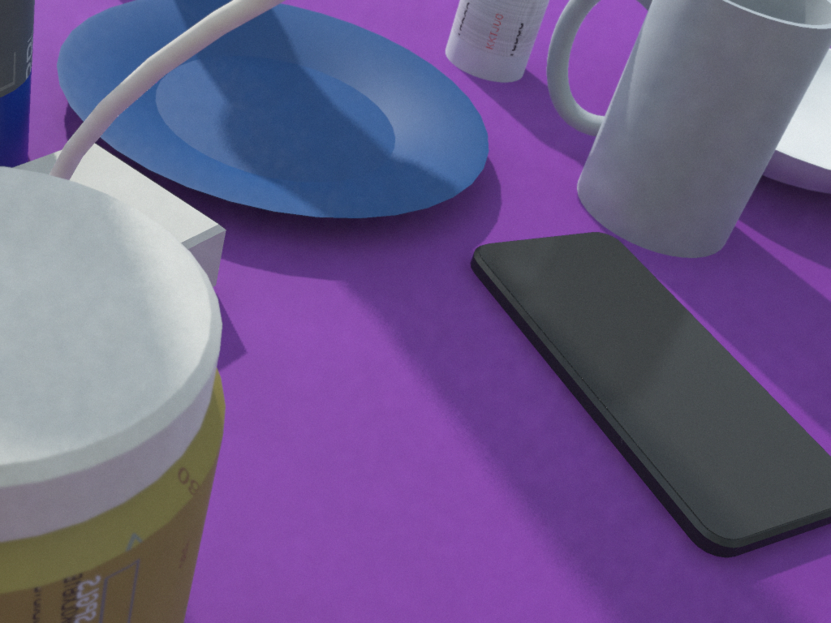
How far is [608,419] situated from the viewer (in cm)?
36.5

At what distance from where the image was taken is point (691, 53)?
426 millimetres

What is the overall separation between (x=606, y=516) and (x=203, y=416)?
202mm

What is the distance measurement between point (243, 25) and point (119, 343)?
0.392 m

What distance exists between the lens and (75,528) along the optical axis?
0.489 ft

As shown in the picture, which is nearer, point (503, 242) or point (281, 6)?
point (503, 242)

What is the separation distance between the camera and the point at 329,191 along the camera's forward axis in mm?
424

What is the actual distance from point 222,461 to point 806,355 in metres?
0.253

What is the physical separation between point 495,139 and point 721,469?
0.724 ft

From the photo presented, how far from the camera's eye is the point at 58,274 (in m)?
0.166

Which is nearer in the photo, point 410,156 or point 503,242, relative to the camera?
point 503,242

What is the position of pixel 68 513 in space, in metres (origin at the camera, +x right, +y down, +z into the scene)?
(-0.047, 0.027, 0.144)

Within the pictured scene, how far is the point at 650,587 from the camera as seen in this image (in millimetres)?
319

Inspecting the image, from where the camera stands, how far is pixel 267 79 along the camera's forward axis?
1.634 feet

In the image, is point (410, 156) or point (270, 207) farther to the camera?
point (410, 156)

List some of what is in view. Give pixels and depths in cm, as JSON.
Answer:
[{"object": "phone", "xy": [663, 391], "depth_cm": 38.3}]

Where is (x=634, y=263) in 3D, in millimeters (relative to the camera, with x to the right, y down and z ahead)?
(92, -20, 446)

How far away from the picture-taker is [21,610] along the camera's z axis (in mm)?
147
